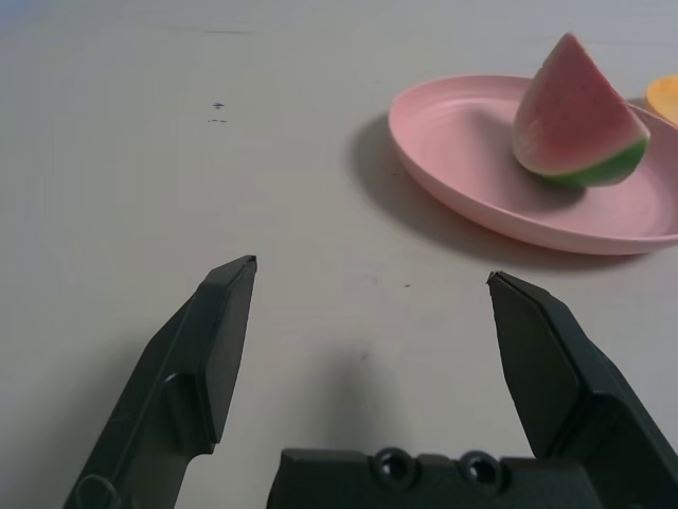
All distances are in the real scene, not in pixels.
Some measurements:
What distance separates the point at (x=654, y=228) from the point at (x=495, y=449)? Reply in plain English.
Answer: Just about 0.165 metres.
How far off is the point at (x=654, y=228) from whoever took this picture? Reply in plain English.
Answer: Approximately 0.230 metres.
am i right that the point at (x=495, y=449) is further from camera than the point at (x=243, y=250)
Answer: no
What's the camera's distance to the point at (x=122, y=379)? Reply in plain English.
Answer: About 0.167 metres from the camera.
